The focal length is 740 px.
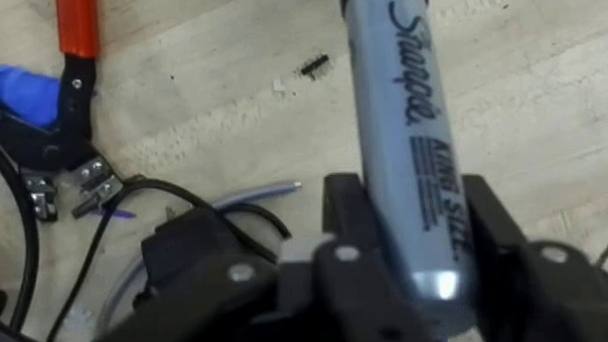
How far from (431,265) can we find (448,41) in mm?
243

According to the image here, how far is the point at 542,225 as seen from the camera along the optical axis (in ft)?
1.392

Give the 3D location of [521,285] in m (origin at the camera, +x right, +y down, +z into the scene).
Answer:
(0.037, 0.019, 0.127)

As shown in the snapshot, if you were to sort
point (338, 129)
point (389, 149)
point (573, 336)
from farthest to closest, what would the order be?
point (338, 129) → point (389, 149) → point (573, 336)

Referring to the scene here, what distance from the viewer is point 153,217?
0.388 m

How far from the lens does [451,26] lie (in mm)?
363

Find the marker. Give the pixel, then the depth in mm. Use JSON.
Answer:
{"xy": [404, 96], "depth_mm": 165}

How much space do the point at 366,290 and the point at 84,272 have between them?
309 millimetres

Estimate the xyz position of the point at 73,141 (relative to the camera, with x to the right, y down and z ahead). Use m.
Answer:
(-0.112, -0.015, 0.354)

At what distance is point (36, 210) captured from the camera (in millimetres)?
370

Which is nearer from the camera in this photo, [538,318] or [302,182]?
[538,318]

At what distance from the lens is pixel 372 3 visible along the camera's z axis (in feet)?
0.598

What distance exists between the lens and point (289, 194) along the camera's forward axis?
394mm

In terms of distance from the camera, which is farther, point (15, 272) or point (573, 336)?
point (15, 272)

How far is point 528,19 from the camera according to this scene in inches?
14.44

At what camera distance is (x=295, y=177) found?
39.1cm

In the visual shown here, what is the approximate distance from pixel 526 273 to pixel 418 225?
2.7 cm

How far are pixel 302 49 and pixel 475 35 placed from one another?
8.6cm
